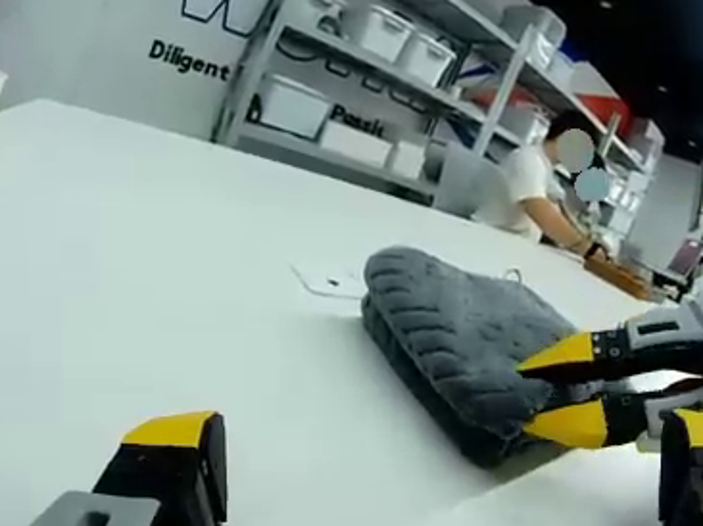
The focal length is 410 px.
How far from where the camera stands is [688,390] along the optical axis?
160 mm

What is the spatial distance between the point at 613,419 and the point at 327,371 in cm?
17.2

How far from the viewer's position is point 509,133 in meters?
2.653

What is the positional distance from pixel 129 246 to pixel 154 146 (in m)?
0.400

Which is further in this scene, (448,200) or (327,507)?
(448,200)

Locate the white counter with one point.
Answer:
(66, 296)

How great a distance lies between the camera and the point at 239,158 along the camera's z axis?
2.633ft

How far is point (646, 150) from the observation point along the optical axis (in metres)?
3.924

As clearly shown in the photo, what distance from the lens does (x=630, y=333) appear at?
7.71 inches

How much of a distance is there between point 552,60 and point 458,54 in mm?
746

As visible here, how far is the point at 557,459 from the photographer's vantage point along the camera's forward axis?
0.223 m

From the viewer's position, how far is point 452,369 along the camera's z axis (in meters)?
0.218

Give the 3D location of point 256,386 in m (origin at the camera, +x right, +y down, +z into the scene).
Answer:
(-0.054, 0.068, 0.215)

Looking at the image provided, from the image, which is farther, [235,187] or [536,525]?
[235,187]

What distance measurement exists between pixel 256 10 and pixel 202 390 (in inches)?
100.78

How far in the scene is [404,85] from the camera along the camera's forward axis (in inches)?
98.45

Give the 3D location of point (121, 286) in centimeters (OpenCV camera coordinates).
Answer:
(-15.7, 1.8, 24.4)
